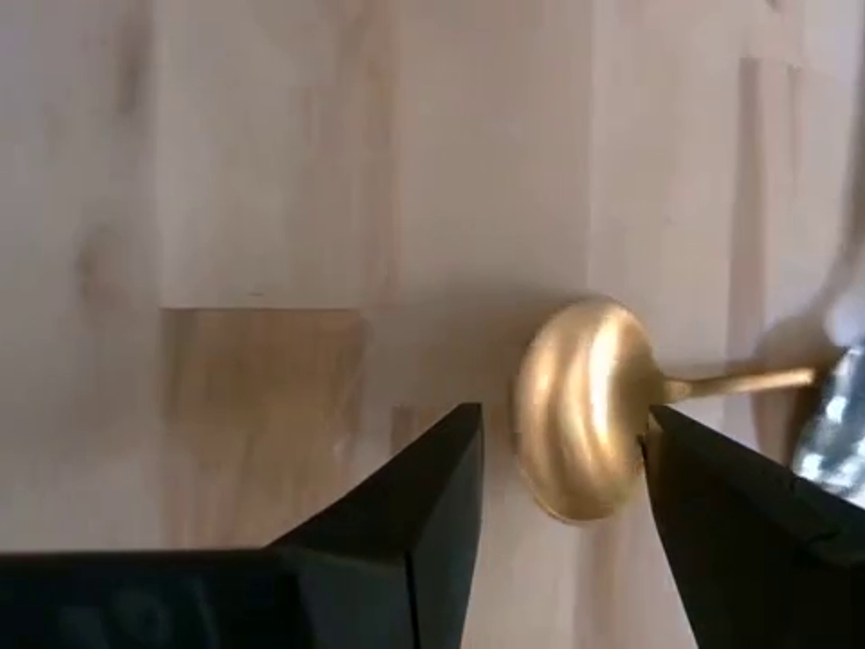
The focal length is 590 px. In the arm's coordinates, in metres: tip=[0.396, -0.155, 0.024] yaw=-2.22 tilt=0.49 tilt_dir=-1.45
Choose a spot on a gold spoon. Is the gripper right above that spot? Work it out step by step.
Gold spoon: at (581, 433)
Going straight down, the gripper lands at: (547, 412)
Offset right in the image ≈ 0.007 m
Offset up in the image ≈ -0.005 m
Image right, in the arm's axes = (cos(yaw), sin(yaw)) = (cos(-2.22), sin(-2.22)) = (-0.605, -0.797)
Image up, in the arm's axes = (-sin(yaw), cos(yaw)) = (0.797, -0.605)
Move = offset right × image right + offset up × image up = 0.007 × (-0.605, -0.797) + (-0.005) × (0.797, -0.605) = (-0.008, -0.003) m
Target = tip + move = (0.396, -0.155) + (-0.008, -0.003) = (0.388, -0.158) m
Length of the move = √((-0.008)² + (-0.003)²) = 0.009 m
Lined up (within 0.02 m)? 0.009 < 0.02, so yes
